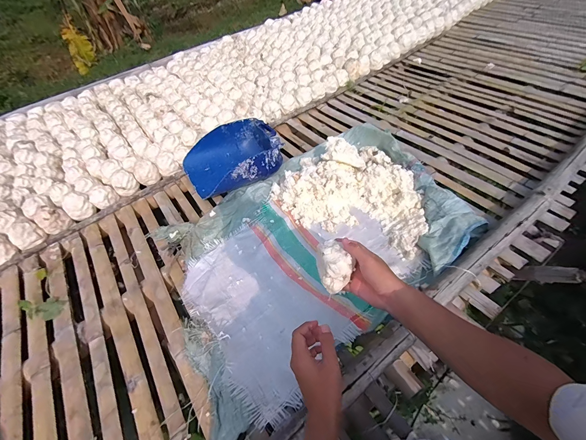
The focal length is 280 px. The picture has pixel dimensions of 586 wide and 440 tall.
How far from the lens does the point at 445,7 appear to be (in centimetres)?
164.5

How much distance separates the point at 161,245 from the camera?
889mm

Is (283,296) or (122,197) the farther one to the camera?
(122,197)

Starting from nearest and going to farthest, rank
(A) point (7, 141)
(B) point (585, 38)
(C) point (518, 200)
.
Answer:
1. (C) point (518, 200)
2. (A) point (7, 141)
3. (B) point (585, 38)

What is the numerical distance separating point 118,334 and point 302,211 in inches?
23.57

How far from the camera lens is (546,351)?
1118 millimetres

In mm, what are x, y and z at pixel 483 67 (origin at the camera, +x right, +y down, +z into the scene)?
(896, -714, 1322)

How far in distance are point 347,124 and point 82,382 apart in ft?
3.968

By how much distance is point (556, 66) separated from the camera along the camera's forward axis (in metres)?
1.250

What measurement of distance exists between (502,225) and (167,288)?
899mm

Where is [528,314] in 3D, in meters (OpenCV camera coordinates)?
(1.042, 0.418, 1.246)

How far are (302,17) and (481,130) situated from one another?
140.7 cm

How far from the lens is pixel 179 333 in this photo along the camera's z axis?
681 mm

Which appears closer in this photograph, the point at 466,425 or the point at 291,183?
the point at 291,183

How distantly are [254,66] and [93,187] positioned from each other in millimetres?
992

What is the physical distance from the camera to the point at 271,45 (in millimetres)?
1628

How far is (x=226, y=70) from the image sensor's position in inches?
58.71

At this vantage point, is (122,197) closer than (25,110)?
Yes

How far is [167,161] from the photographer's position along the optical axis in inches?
42.53

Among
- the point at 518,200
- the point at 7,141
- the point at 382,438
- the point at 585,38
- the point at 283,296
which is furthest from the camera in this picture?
the point at 585,38

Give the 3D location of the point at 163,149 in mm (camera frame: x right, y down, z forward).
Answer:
(-511, -277, 1115)

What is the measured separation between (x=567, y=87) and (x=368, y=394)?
1.419 meters

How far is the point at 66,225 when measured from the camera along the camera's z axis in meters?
0.963
